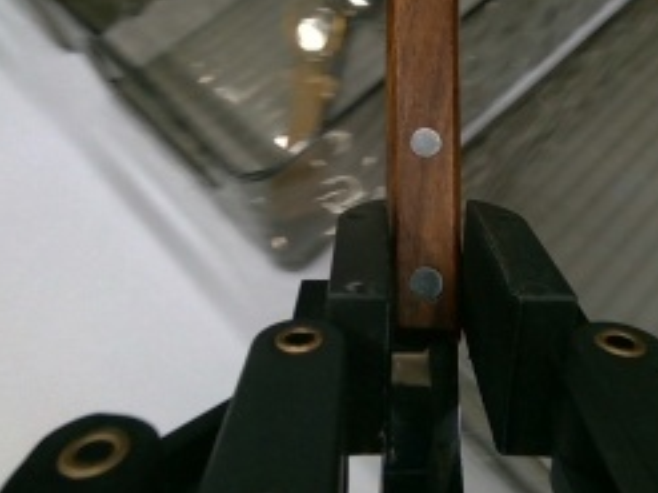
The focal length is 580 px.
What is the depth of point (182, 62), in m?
0.303
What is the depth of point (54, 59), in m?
0.310
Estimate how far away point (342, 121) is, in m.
0.185
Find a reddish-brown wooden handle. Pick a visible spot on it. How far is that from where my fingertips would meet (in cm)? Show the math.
Where the fingertips would meet: at (412, 239), depth ≈ 11.2 cm
Reddish-brown wooden handle: at (424, 195), depth ≈ 9.2 cm
Forward = object depth - fingertip depth = 9.2 - 11.2 = -2.0 cm
Right of the fingertips ≈ 0.0 cm
Down from the fingertips ≈ -0.8 cm
Total distance = √(forward² + right² + down²) = √((-2.0)² + 0.0² + (-0.8)²) = 2.2 cm
